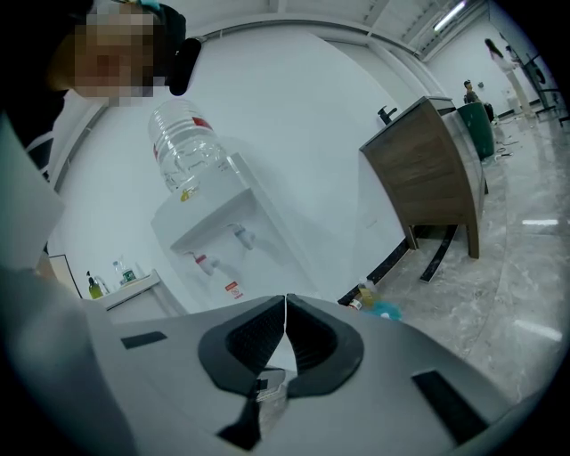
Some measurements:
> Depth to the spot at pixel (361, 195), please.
67.4 cm
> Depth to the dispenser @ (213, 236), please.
30.2 cm
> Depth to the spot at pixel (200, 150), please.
33.6 cm
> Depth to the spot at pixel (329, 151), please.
65.0 cm
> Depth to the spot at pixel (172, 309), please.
54.5 cm
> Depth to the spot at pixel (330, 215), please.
65.5 cm
